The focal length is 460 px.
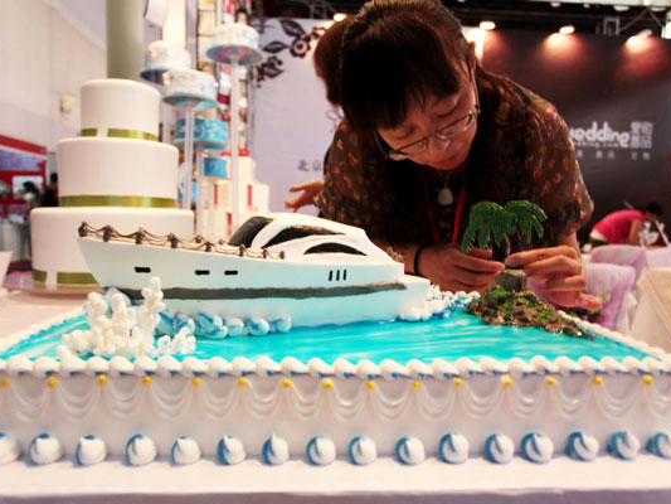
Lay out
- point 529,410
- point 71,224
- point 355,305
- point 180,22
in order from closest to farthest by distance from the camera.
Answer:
point 529,410 → point 355,305 → point 71,224 → point 180,22

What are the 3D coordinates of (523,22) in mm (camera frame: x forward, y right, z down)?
(6789, 2738, -3356)

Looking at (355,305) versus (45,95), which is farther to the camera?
(45,95)

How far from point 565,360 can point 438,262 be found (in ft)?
2.15

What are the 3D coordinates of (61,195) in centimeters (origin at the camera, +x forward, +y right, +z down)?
(212, -127, -26)

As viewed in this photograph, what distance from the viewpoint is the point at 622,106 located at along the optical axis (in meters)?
6.27

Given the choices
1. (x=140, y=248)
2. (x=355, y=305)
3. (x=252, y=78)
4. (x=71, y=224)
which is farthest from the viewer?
(x=252, y=78)

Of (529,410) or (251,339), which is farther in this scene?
(251,339)

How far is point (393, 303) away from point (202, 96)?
2012 millimetres

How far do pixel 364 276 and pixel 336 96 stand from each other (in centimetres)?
64

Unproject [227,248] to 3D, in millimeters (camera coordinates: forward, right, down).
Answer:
(1002, -236, -7)

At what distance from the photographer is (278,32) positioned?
5.87 metres

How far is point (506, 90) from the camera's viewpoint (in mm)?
1472

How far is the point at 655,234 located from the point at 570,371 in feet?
18.9

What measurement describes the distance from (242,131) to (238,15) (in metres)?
1.32

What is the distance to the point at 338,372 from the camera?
2.46 ft

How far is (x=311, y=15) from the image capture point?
622 centimetres

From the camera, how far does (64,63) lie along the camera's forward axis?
3.98 m

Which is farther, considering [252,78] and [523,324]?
[252,78]

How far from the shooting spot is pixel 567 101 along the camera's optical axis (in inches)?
246

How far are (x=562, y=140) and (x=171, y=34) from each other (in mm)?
3270

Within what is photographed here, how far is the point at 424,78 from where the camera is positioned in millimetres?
1140

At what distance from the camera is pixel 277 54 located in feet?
19.2
